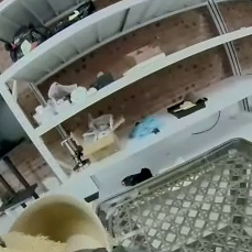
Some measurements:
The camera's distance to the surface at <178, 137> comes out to 1.7 m.
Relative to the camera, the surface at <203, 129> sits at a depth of 1.7 m.
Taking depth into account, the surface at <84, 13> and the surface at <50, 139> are 1.2 m apart.
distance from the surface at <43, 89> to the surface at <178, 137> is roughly 1.4 m
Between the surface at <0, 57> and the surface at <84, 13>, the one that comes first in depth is the surface at <84, 13>.
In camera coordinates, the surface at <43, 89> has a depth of 1.5 m.
